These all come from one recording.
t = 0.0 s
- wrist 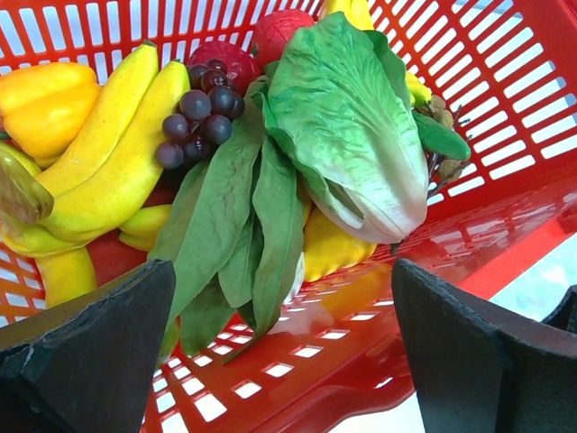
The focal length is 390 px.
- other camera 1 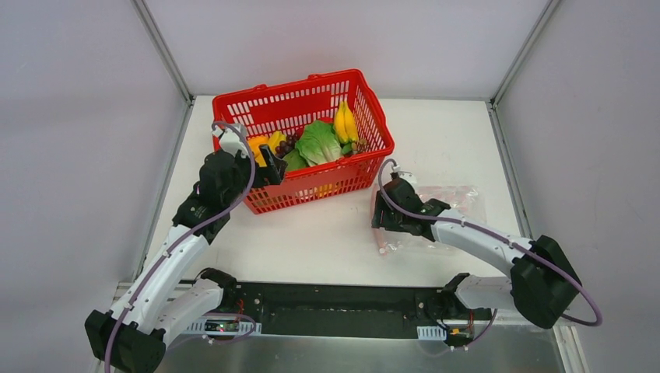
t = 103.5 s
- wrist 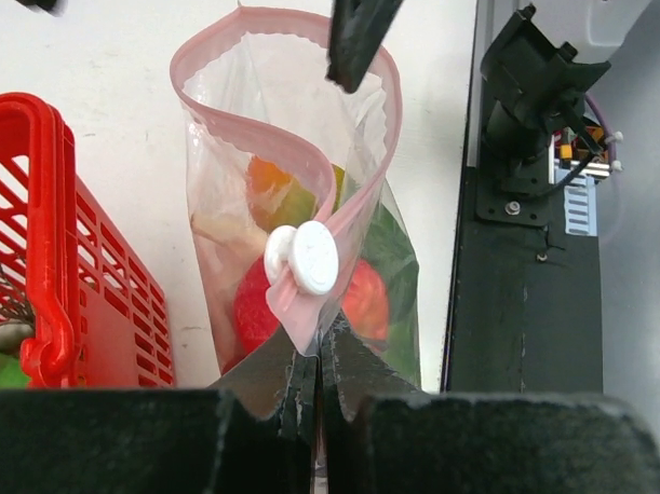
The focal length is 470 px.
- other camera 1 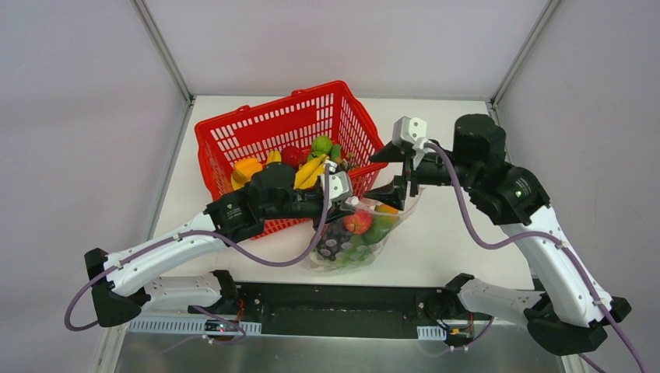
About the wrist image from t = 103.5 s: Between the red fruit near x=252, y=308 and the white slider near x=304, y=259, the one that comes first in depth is the white slider.
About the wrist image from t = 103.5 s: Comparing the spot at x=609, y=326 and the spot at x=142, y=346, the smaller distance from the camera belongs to the spot at x=142, y=346.
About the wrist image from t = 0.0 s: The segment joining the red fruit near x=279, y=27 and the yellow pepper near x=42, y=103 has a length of 0.205 m.
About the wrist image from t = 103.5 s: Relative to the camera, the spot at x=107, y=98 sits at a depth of 0.553 m.
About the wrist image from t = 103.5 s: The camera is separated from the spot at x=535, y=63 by 0.362 m.
